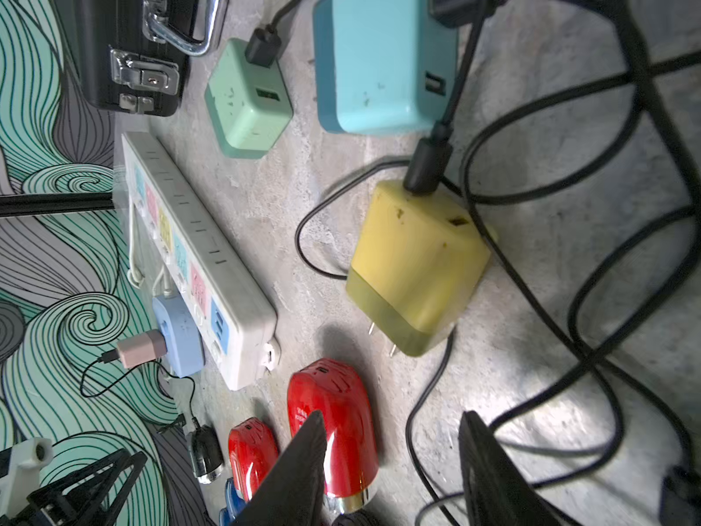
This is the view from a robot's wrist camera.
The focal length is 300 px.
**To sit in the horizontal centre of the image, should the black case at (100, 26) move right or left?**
right

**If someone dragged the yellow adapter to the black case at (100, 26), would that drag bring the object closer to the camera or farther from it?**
farther

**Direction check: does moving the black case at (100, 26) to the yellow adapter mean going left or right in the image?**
right

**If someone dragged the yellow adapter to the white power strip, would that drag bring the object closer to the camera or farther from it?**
farther

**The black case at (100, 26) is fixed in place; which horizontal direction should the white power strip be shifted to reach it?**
left

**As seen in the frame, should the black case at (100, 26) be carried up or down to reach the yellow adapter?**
down

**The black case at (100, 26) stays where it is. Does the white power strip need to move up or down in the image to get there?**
up

